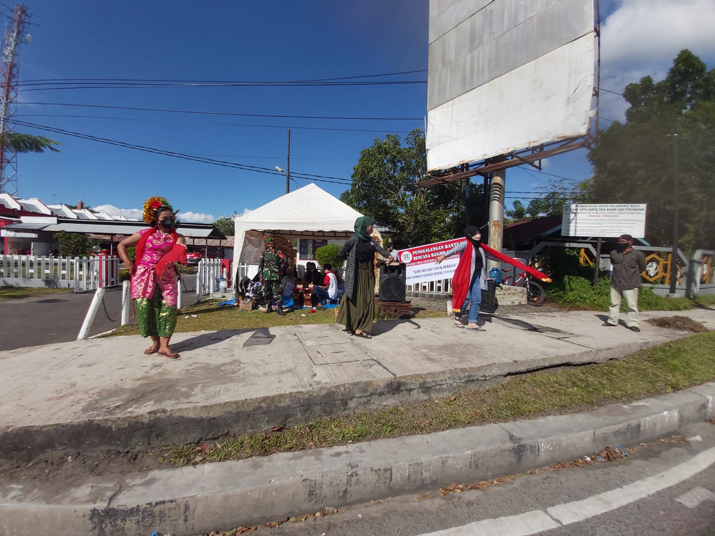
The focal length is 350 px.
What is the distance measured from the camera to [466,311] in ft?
22.2

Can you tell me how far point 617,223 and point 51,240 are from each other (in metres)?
33.3

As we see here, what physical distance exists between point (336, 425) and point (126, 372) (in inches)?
84.1

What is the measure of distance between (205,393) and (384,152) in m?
12.2

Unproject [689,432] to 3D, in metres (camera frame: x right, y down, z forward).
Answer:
(3.14, 1.56, 3.32)

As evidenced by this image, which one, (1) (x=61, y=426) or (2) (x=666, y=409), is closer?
(1) (x=61, y=426)

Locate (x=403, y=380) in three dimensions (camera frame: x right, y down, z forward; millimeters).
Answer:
(423, 1037, 3244)

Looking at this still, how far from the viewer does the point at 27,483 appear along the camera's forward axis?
2.20 metres

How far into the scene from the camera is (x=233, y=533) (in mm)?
2055

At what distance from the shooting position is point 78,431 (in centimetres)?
239

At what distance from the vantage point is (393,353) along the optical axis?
404 centimetres

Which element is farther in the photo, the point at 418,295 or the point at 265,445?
the point at 418,295

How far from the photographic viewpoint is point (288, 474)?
225cm

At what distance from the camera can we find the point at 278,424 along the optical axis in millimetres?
2793

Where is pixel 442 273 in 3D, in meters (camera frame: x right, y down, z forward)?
(1.90, 0.13, 7.87)

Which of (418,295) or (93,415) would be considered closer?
(93,415)

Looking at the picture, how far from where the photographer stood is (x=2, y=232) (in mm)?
20906

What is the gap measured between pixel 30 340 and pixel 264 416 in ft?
17.2

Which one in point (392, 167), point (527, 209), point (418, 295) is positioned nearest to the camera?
point (418, 295)

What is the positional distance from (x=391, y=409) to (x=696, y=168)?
46.2 feet

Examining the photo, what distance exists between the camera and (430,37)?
11.1 m

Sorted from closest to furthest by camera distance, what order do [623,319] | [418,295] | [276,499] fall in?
[276,499]
[623,319]
[418,295]

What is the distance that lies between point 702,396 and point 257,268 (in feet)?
32.1
